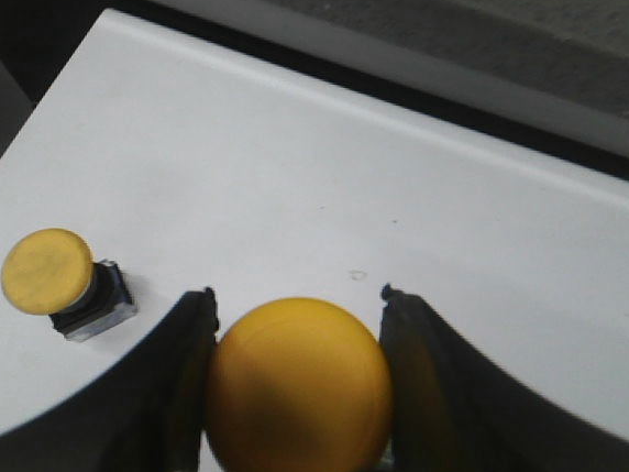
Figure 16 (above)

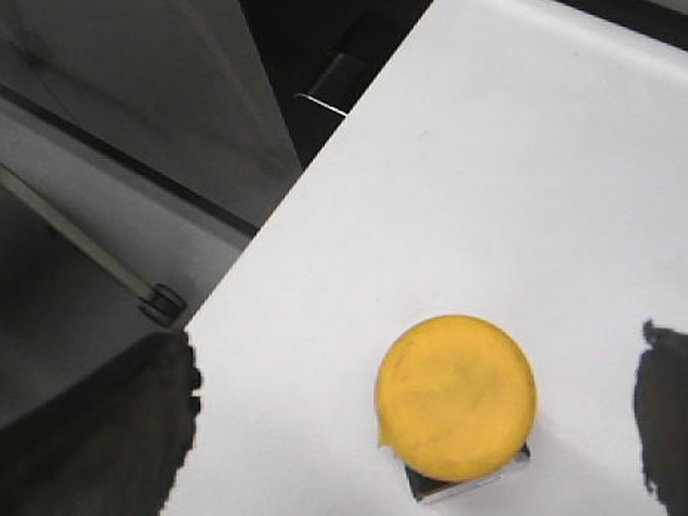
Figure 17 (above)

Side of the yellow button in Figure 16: left.
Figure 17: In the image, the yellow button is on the right.
